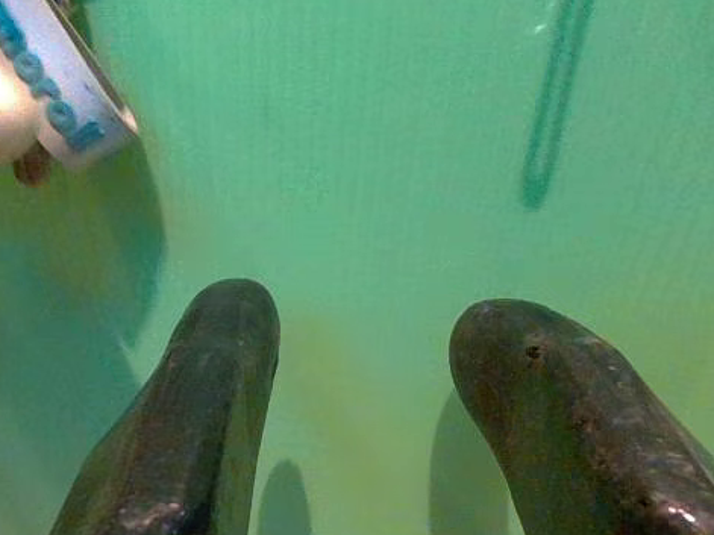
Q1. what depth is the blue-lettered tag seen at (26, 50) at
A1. 3.8in.

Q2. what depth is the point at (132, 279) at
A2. 5.4in.

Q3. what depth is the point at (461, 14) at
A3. 3.9in.

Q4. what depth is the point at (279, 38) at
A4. 4.3in.

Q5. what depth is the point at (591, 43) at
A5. 3.8in.

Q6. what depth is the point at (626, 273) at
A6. 4.2in.

